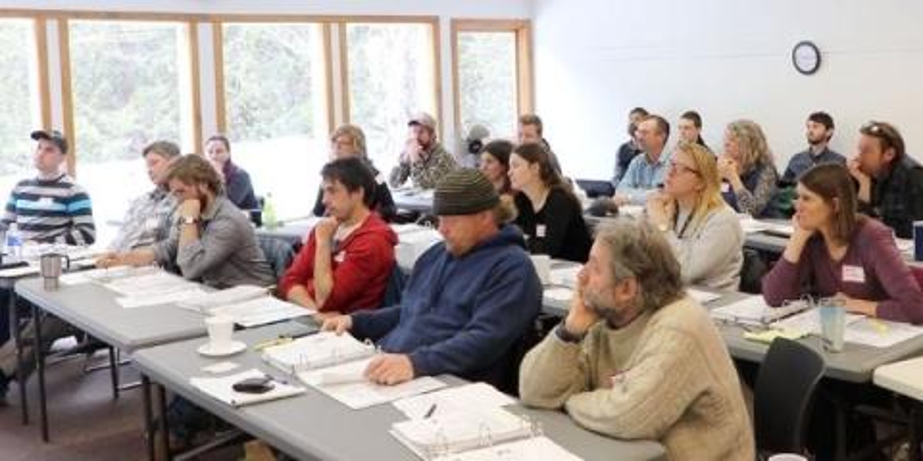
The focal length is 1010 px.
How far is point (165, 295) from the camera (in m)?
3.864
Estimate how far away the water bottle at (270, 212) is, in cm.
615.2
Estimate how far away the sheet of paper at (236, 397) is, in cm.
258.6
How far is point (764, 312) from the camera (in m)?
3.346
